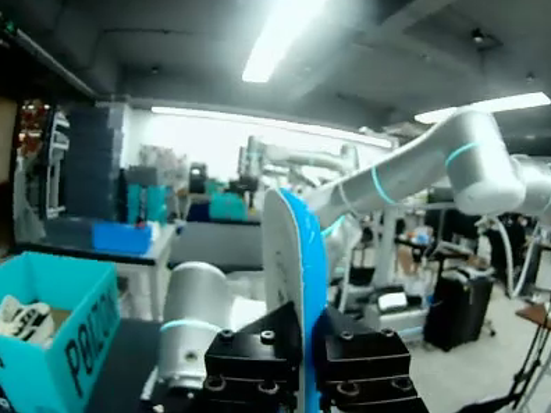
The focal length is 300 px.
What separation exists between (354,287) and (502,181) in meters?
2.094

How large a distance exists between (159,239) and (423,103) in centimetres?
486.4

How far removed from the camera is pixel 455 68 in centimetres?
292.3

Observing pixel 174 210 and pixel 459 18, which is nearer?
pixel 459 18

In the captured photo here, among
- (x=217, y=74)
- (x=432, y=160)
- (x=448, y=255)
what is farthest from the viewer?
(x=217, y=74)

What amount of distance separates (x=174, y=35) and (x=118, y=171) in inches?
121.70

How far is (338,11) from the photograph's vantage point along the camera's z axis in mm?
2499

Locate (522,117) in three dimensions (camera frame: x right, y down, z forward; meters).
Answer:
(4.193, -1.538, 3.554)

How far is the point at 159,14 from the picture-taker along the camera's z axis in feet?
10.272

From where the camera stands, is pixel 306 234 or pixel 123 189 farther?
pixel 123 189

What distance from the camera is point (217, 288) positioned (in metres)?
0.426

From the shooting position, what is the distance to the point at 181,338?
33.9cm

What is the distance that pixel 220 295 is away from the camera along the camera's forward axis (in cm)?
42.1

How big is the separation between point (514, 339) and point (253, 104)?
18.295 feet

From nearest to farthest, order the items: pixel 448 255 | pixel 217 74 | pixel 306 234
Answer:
1. pixel 306 234
2. pixel 448 255
3. pixel 217 74

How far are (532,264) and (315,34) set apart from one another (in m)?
4.439

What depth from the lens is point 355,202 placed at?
585mm

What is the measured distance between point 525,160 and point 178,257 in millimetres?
1374

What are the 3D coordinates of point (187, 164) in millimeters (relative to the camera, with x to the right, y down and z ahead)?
(-1763, -816, 5632)

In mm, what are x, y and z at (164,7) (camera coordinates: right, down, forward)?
(-1500, -2525, 2963)

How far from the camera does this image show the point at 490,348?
175.5 cm

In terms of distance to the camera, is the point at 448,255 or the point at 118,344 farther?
the point at 448,255

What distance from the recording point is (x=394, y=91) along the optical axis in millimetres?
4397
